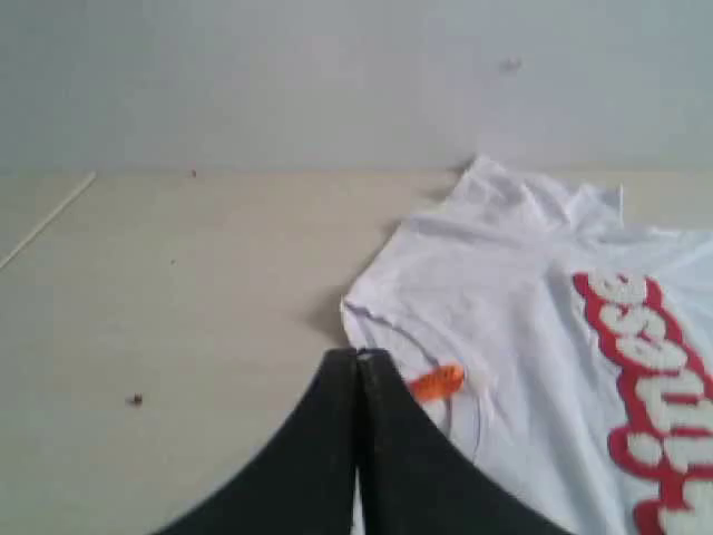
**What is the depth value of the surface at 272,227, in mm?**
about 574mm

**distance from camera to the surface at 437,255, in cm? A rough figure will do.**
about 50cm

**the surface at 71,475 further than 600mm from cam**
no

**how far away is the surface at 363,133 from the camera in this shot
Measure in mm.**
about 640mm

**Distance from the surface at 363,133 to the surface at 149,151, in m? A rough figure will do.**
about 0.27m

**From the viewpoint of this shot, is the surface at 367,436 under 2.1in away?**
no

